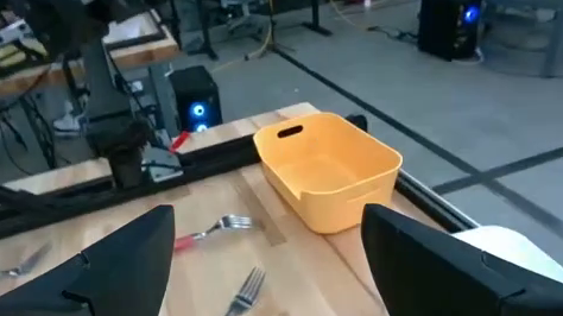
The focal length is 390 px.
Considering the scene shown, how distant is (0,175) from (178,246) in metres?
2.331

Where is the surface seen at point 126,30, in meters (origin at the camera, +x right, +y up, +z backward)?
(-0.711, 0.586, -1.695)

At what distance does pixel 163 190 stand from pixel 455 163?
1827mm

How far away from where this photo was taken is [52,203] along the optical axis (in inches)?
22.86

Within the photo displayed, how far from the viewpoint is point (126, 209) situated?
0.590 m

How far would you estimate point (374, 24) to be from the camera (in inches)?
176.56

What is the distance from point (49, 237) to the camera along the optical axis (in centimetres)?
54.6

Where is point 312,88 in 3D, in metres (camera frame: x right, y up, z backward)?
(0.243, 0.558, -3.137)

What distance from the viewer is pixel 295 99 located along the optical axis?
9.751 ft

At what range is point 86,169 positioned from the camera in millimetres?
720

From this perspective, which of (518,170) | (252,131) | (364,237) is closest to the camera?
(364,237)

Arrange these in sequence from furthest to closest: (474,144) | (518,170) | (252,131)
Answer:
(474,144) > (518,170) > (252,131)

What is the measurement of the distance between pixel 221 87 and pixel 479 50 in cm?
218.0

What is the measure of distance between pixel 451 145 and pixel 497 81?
1.003 m

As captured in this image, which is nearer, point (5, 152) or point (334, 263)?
point (334, 263)

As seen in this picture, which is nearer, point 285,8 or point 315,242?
point 315,242

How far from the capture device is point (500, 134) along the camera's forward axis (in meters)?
2.297

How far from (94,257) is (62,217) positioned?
60.3 centimetres

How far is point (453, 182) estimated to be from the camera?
1.954 metres

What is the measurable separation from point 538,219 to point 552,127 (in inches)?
33.92

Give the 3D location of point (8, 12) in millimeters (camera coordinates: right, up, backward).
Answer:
(-217, 116, -283)

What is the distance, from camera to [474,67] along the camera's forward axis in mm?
3183

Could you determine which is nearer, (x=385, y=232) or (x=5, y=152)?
(x=385, y=232)
